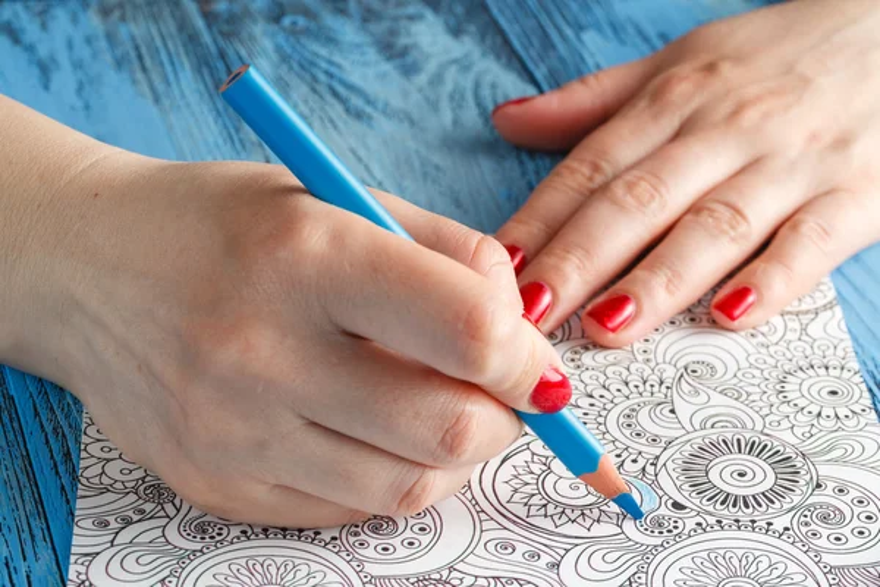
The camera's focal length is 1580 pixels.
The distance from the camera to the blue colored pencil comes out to 41 cm.
